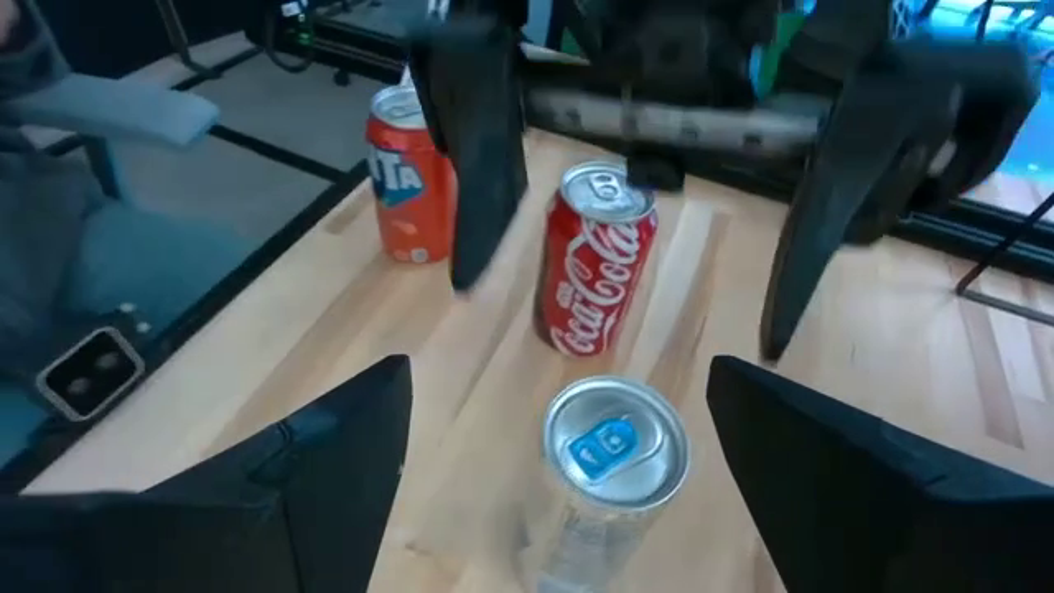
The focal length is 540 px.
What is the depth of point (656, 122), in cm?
18.1
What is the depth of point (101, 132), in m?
0.604
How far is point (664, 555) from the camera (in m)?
0.290
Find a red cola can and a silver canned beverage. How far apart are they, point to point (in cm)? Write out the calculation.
Red cola can: pixel (601, 223), depth ~ 28.9 cm
Silver canned beverage: pixel (616, 455), depth ~ 18.5 cm
Difference in the image plane ~ 9.4 cm
Depth difference = 28.9 - 18.5 = 10.4 cm
Distance = sqrt(difference in the image plane**2 + depth difference**2) = sqrt(9.4**2 + 10.4**2) = 14.0 cm
